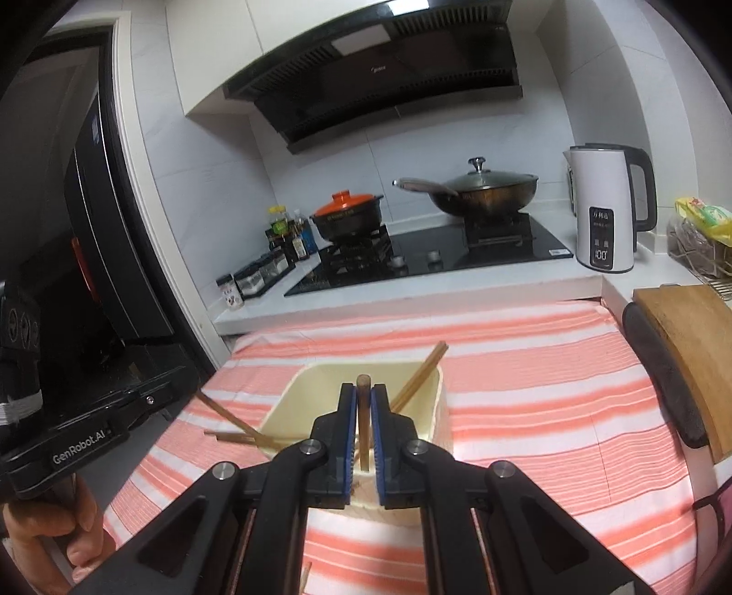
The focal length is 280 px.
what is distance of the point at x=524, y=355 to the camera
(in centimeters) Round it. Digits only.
38
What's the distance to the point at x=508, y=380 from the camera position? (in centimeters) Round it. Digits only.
35
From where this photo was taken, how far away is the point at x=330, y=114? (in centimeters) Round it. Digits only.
78
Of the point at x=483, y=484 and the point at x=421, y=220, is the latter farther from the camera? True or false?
True
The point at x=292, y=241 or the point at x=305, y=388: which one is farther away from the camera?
point at x=292, y=241
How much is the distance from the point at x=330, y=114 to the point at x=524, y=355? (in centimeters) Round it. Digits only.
93
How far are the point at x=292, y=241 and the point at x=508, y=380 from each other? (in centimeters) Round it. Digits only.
98
